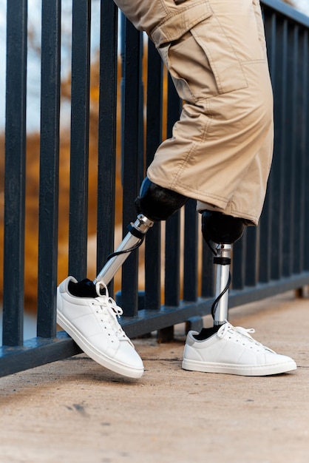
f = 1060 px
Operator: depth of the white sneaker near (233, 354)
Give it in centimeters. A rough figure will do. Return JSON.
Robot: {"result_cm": 275}
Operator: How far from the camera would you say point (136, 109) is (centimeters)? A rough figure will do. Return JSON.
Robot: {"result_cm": 292}
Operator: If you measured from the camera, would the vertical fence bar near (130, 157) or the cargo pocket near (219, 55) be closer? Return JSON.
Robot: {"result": "cargo pocket"}
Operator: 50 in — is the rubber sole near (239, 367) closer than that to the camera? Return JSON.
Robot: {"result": false}
